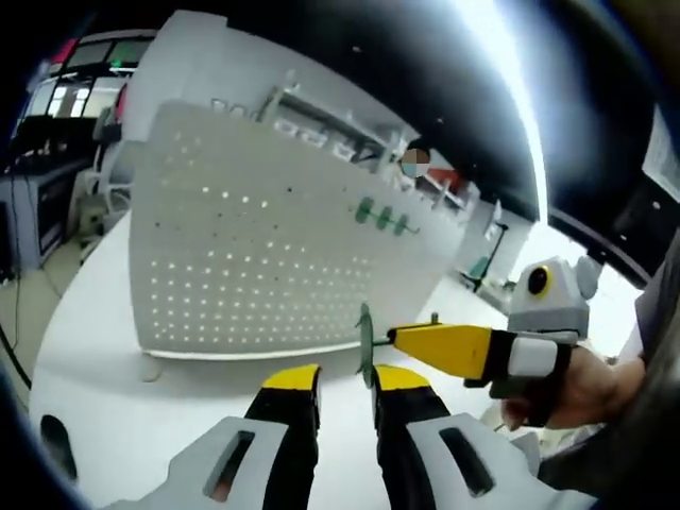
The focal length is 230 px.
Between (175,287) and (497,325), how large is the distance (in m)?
1.655

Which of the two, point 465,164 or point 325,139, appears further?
point 465,164

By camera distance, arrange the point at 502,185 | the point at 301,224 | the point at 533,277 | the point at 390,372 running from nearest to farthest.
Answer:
the point at 390,372 < the point at 533,277 < the point at 301,224 < the point at 502,185

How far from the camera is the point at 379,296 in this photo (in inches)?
19.53

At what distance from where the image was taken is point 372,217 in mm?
370

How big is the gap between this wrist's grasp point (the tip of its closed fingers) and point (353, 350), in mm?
439

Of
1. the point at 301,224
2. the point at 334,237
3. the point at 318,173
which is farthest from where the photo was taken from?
the point at 334,237

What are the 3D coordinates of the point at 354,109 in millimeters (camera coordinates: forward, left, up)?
(2658, -155, 2095)

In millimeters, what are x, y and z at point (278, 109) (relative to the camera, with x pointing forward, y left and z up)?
(2121, 744, 1734)

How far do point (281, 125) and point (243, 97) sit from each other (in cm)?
83.5

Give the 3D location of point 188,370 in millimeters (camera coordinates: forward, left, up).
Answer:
(275, 255, -182)

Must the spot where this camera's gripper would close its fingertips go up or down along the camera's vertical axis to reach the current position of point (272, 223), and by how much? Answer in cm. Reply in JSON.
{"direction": "up", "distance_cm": 9.8}

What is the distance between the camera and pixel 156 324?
24.1 centimetres

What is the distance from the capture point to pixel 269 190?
0.258 meters

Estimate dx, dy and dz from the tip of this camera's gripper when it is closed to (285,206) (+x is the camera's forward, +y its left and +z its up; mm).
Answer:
(157, 73, 119)

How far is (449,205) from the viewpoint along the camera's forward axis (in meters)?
4.294

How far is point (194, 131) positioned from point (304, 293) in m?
0.292

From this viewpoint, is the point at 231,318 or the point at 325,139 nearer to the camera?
the point at 231,318

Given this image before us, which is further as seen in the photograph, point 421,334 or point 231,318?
point 231,318

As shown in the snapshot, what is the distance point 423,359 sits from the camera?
0.315 feet

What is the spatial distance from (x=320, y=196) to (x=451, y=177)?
482.7 cm

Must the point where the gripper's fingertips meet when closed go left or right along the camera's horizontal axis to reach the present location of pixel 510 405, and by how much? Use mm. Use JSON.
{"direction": "right", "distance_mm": 122}

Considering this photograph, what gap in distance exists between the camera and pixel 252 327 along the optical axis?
345 mm

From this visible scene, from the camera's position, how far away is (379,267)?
1.457 feet

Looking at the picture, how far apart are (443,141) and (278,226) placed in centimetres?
399.1

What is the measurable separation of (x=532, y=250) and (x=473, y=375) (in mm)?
5428

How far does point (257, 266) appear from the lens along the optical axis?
0.981ft
